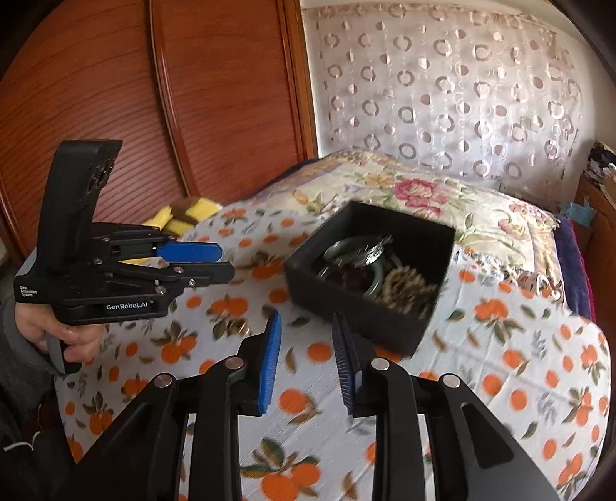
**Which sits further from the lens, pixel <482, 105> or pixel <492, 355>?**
Pixel <482, 105>

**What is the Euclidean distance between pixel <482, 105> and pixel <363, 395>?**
Roughly 202.6 cm

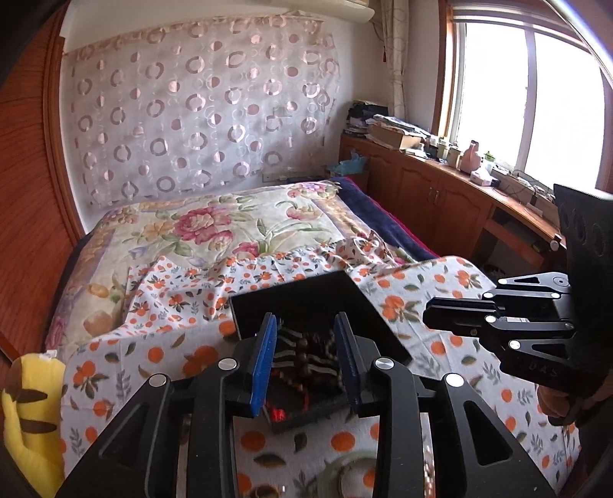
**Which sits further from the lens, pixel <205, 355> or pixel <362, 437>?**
Pixel <205, 355>

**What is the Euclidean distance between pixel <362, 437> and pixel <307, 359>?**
Roughly 9.4 cm

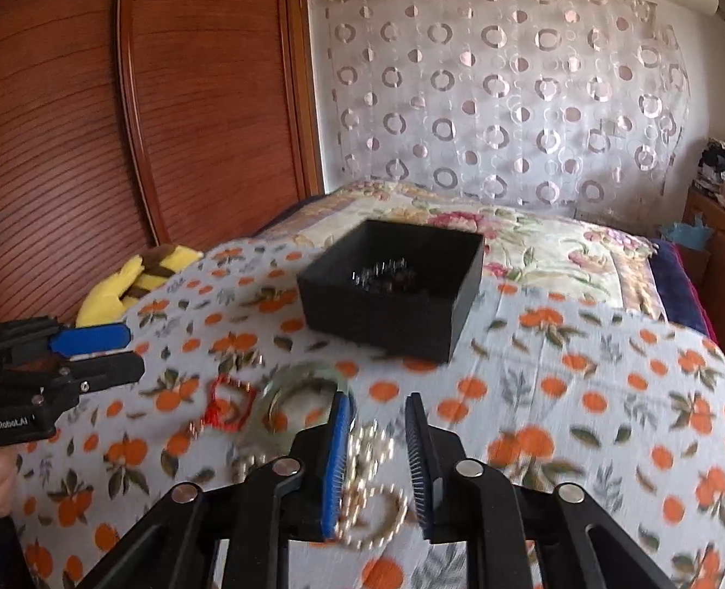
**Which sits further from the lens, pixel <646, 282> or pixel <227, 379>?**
Pixel <646, 282>

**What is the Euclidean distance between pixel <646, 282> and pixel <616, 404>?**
Roughly 93.1 cm

